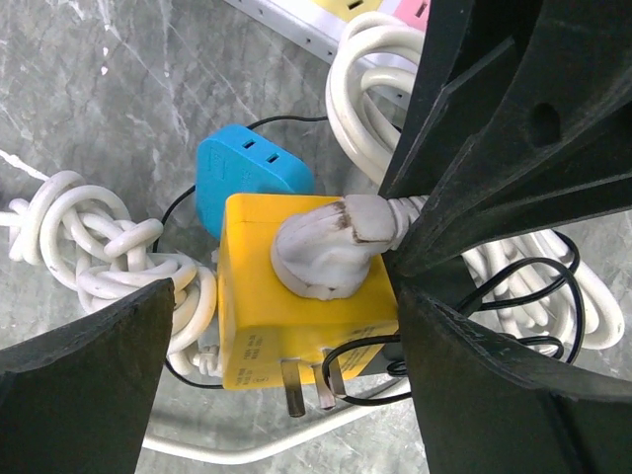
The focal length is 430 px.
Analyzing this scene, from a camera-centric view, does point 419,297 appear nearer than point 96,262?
Yes

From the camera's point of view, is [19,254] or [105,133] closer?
[19,254]

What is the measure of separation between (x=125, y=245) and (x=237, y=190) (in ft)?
0.18

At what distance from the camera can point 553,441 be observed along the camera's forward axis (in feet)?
0.19

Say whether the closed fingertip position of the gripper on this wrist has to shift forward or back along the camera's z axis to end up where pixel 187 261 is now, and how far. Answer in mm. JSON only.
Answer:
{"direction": "forward", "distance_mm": 44}

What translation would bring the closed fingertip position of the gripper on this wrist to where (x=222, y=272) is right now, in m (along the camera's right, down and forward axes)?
(-0.026, -0.005, 0.019)

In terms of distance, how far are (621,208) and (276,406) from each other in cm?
19.5

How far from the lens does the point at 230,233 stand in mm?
155

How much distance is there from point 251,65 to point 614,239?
0.745ft

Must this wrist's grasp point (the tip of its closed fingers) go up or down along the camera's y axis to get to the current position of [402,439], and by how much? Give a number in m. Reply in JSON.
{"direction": "down", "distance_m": 0.099}

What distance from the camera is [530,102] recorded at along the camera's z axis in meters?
0.08

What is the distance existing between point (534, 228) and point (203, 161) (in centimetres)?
13.8

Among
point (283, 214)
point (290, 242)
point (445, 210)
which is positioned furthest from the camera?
point (283, 214)

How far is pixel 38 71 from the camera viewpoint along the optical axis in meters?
0.23

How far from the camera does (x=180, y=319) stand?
18.0cm

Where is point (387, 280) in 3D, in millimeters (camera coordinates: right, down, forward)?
(26, 16, 156)

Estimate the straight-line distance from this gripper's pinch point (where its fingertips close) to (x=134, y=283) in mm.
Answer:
74

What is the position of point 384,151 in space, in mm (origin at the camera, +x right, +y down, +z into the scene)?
(26, -33, 165)

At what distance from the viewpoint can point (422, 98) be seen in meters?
0.12

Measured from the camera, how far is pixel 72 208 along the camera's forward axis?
7.91 inches

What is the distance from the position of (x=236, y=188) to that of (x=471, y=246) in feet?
0.34

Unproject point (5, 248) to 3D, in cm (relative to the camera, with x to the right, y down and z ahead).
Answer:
(-17.9, 0.7, 23.7)

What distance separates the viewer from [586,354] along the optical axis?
24.6 centimetres

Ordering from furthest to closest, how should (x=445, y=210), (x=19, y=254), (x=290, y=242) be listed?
(x=19, y=254) > (x=290, y=242) > (x=445, y=210)

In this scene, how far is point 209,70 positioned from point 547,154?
0.651 ft

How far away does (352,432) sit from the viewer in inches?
9.67

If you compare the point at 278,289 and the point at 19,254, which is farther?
the point at 19,254
